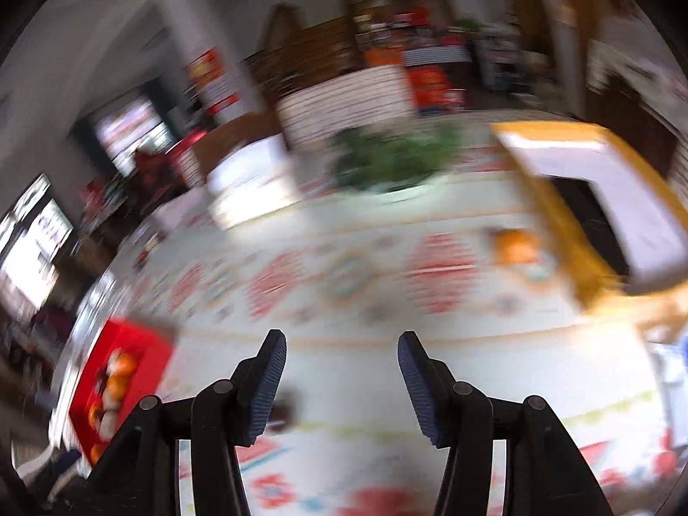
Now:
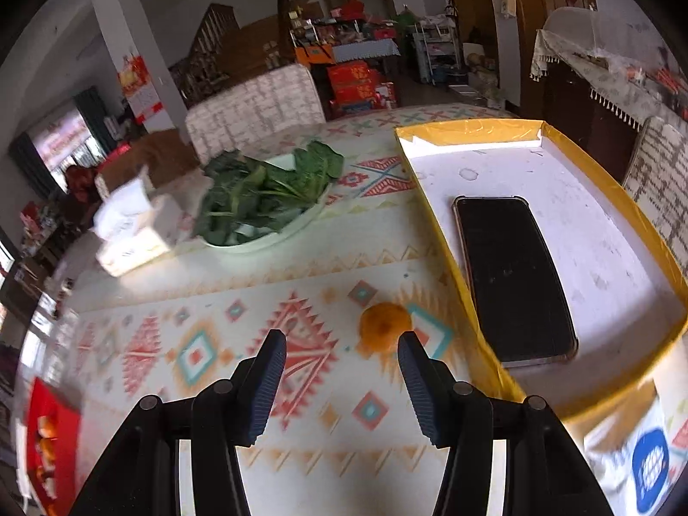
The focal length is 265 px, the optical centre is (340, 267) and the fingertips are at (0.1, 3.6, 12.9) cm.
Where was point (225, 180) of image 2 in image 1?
[365, 146]
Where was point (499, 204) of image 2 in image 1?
[579, 182]
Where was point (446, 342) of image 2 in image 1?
[558, 266]
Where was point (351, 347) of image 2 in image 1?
[493, 263]
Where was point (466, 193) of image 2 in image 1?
[553, 174]
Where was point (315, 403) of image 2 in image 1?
[470, 300]
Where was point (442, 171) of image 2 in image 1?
[533, 159]
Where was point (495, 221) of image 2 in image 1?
[577, 192]
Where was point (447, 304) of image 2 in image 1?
[554, 243]
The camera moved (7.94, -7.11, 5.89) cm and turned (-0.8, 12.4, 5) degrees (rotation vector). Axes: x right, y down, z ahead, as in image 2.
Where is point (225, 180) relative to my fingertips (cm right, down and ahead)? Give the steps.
Same point in image 1: (365, 146)
Lens distortion: too large to triangulate
Estimated depth ≈ 25.9 cm
Right of the camera ≈ -12.5 cm
Down from the camera ≈ -9.4 cm
From the fingertips = (right, down, depth) − fingertips = (-12.5, -9.4, 25.9) − (0.1, 3.6, 12.9) = (-12.6, -13.0, 13.0) cm
Between the fingers? no
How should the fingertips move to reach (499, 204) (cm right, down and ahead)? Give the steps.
Same point in image 1: (579, 182)
Lens distortion: too large to triangulate
Estimated depth ≈ 20.5 cm
Right of the camera ≈ 14.5 cm
Down from the camera ≈ -5.8 cm
From the fingertips = (right, down, depth) − fingertips = (14.5, -5.8, 20.5) − (0.1, 3.6, 12.9) = (14.4, -9.4, 7.6) cm
Between the fingers? no
